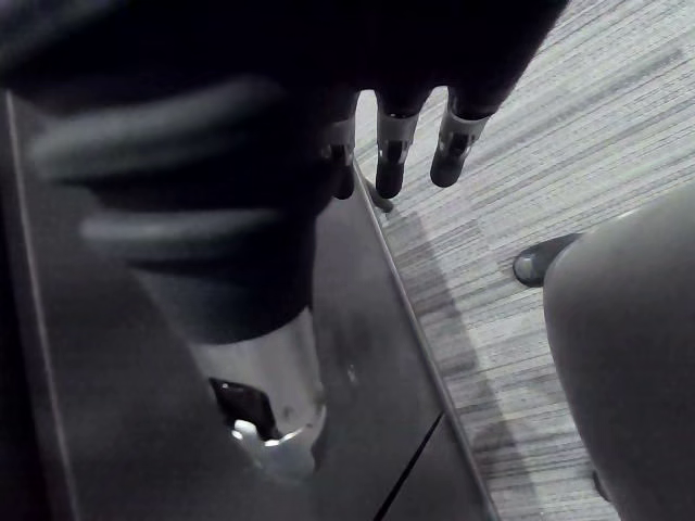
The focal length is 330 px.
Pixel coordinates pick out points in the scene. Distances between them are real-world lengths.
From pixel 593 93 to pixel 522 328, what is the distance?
1.348ft

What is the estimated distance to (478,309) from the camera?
61.0 cm

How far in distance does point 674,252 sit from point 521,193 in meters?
0.496

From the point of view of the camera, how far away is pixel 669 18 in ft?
1.624

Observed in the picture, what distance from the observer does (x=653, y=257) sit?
0.152 metres

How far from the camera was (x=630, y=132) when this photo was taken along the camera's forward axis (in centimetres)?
51.7

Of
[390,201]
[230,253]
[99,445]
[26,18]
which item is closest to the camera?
[26,18]

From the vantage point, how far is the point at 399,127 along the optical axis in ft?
0.421

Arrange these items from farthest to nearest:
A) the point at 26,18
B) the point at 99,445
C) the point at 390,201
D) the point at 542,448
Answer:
the point at 390,201 → the point at 542,448 → the point at 99,445 → the point at 26,18

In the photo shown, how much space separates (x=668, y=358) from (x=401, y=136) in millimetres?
118

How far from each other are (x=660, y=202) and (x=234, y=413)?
22.0 cm

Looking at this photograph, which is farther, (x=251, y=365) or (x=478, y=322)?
(x=478, y=322)

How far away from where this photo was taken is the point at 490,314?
1.969 feet

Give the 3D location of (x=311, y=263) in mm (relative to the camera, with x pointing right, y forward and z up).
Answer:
(-6, 71, 2)

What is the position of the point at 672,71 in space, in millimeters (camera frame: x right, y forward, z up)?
(517, 492, 309)

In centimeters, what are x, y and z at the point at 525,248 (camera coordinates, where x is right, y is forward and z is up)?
(33.0, 58.3, 4.0)

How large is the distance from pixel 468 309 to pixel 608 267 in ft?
1.524

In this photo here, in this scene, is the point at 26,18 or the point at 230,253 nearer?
the point at 26,18

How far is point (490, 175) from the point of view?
61.6 centimetres

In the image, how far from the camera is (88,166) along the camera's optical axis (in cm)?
4.7

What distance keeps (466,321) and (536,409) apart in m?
0.181

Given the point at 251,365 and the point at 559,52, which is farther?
the point at 559,52

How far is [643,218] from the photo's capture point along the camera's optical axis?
168 millimetres
